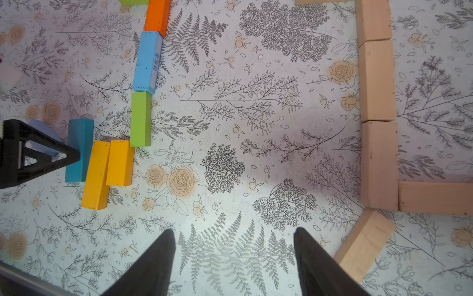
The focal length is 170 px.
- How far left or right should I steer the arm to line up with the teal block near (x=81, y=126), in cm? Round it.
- My estimate is 23 cm left.
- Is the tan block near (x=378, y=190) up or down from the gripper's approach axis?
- Move down.
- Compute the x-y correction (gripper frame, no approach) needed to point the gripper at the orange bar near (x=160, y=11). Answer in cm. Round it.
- Shift 11 cm left and 14 cm up.
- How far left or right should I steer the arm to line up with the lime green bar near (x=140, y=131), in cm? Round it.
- My estimate is 13 cm left.
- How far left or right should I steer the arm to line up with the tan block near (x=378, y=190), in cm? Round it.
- My estimate is 16 cm right.
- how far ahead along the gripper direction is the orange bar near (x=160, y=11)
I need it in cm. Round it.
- Around 25 cm forward.
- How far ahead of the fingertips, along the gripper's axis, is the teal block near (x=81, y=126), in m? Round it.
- 0.17 m or so.
